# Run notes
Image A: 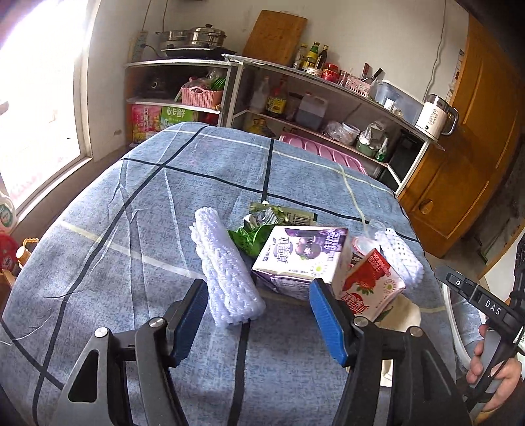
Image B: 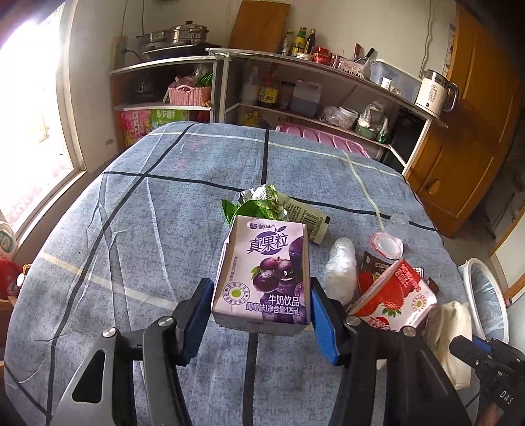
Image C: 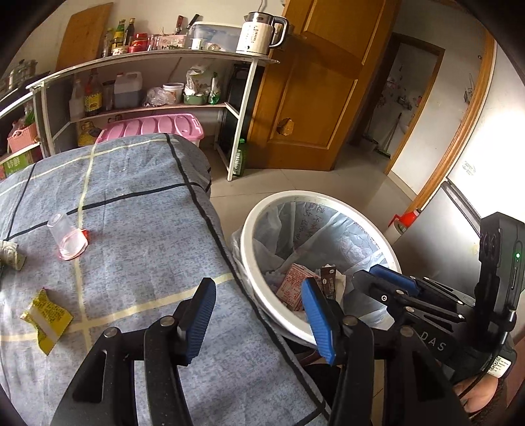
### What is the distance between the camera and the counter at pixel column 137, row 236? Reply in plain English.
The range from the camera to the counter at pixel column 137, row 236 is 7.4 inches.

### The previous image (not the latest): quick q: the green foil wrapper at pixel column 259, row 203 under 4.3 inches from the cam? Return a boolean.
false

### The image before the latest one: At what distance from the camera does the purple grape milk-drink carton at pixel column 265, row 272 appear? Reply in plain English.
The purple grape milk-drink carton at pixel column 265, row 272 lies at roughly 4.2 inches from the camera.

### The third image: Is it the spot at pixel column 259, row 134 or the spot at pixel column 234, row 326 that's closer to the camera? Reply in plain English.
Between the spot at pixel column 259, row 134 and the spot at pixel column 234, row 326, the one closer to the camera is the spot at pixel column 234, row 326.

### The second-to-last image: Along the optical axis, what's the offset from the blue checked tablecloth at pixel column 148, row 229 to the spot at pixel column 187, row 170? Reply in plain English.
The front-to-back separation from the blue checked tablecloth at pixel column 148, row 229 back to the spot at pixel column 187, row 170 is 3.1 inches.

